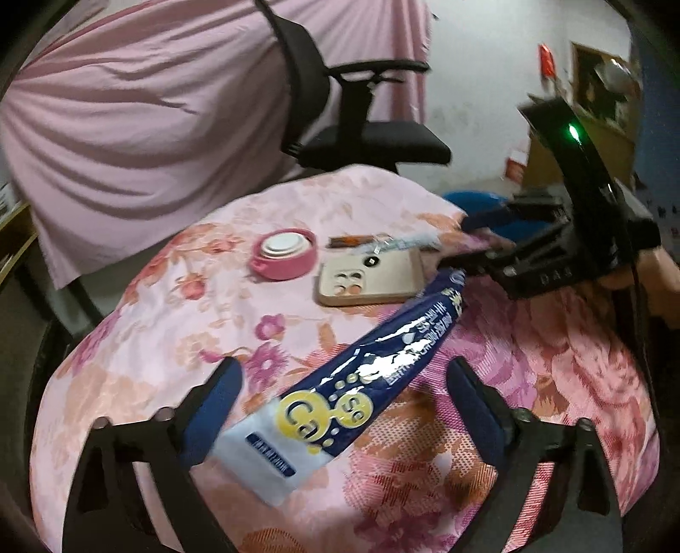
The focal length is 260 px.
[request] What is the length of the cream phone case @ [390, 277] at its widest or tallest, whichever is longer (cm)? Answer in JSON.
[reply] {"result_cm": 7.6}
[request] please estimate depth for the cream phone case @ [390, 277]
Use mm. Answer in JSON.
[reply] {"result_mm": 184}
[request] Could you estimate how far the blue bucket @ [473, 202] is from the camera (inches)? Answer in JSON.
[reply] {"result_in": 17.5}
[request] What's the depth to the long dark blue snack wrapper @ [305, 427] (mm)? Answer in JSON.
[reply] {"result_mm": 87}
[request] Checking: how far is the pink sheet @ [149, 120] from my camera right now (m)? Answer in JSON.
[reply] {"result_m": 0.574}
